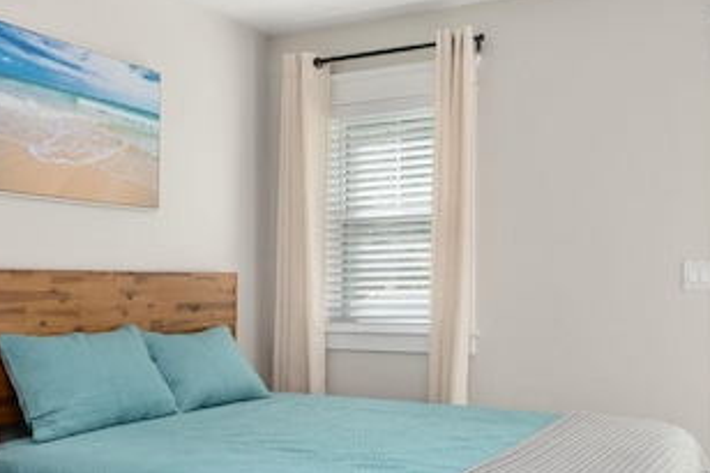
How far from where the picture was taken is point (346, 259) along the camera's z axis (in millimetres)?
4524

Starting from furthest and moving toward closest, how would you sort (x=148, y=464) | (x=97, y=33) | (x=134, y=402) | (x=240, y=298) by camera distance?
(x=240, y=298)
(x=97, y=33)
(x=134, y=402)
(x=148, y=464)

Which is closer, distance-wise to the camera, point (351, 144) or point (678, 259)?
point (678, 259)

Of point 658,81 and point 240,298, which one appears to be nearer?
point 658,81

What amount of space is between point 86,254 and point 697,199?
2.71 m

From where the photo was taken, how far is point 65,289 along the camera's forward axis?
10.8ft

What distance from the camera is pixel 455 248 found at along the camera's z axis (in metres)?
4.02

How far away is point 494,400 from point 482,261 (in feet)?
2.29

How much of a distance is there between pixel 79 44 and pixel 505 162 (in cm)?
205

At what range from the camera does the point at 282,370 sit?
4485mm

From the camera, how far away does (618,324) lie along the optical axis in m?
3.73

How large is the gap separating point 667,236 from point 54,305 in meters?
2.68

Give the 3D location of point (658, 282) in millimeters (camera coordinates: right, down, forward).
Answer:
(1387, 214, 3658)

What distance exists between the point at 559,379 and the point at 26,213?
250 cm

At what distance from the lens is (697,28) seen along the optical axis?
3.64 metres

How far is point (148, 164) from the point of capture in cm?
383

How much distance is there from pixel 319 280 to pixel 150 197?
106 cm

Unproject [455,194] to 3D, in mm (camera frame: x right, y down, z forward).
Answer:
(502, -203, 4030)

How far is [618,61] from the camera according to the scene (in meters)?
3.80

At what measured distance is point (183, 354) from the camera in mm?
3491

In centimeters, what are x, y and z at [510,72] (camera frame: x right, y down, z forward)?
(78, -81, 405)

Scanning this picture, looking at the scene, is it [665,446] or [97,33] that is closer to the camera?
[665,446]

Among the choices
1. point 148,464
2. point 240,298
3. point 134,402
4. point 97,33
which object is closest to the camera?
point 148,464
